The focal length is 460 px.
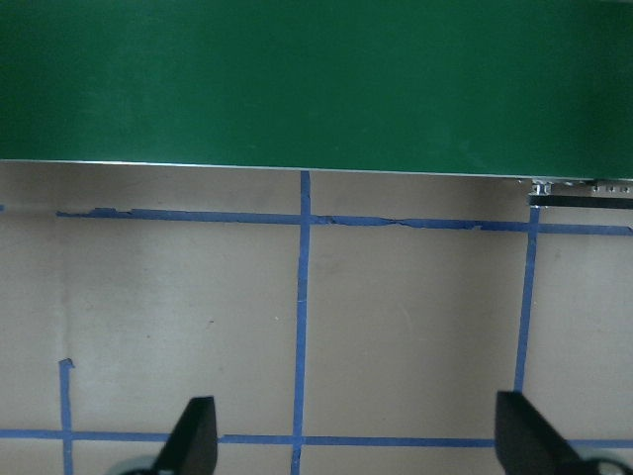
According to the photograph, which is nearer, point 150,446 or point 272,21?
point 272,21

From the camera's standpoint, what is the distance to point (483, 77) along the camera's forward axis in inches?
15.26

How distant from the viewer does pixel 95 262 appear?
1.524 ft

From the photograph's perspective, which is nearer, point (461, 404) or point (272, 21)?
point (272, 21)

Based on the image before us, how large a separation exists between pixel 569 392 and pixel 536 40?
368 mm

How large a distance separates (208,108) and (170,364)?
10.58 inches

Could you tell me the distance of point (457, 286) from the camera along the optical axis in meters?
0.482

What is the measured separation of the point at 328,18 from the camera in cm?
37.7

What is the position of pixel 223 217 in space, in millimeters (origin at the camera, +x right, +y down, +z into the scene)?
(-99, -20, 464)

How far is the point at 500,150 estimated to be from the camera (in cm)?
39.4

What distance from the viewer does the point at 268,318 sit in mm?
478

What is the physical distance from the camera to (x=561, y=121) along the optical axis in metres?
0.394

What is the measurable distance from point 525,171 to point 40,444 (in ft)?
1.841

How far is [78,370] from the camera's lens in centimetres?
47.8

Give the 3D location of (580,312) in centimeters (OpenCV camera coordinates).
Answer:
(27.8, 8.1, 49.0)

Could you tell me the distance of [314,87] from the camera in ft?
1.258

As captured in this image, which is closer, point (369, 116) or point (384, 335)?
point (369, 116)

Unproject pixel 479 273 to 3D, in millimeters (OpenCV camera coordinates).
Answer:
(167, 39, 481)

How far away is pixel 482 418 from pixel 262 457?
244 millimetres

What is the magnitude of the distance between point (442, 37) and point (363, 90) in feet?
0.260

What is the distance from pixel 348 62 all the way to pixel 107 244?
29.5cm
